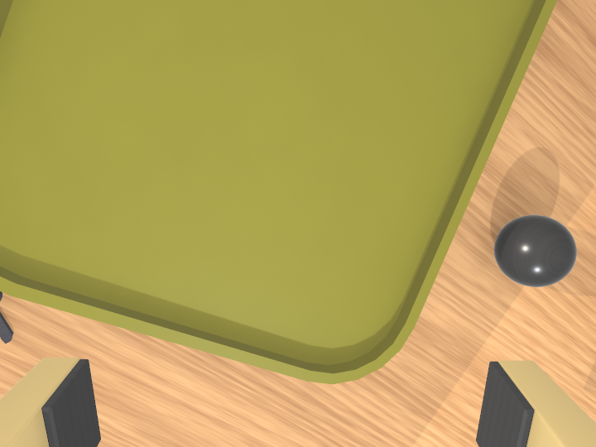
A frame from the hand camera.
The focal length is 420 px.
the point at (180, 108) depth (millimeters): 215
the ball seen at (535, 251) depth (millimeters): 232
the tray seen at (250, 165) depth value (millimeters): 227
viewer distance to the point at (347, 103) (millimeters): 233
Euclidean the point at (460, 151)–the ball seen at (535, 251) (millimeters): 70
relative depth the point at (473, 353) wrt the point at (516, 75) (millimeters): 39
the point at (460, 151) depth from viewpoint (millimeters): 251
